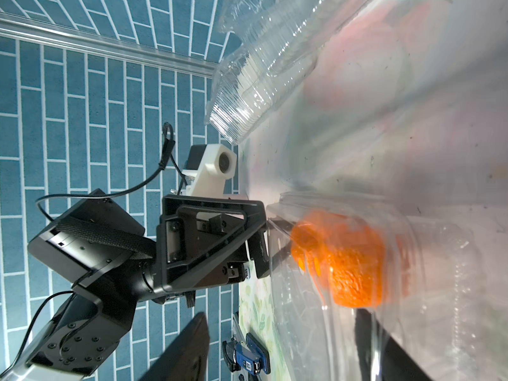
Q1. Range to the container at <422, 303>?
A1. Close to 149 mm.

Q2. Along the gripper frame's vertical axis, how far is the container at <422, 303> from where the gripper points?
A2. The gripper should go 41 mm down.

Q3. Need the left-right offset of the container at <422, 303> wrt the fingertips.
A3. Best guess: 102 mm right.

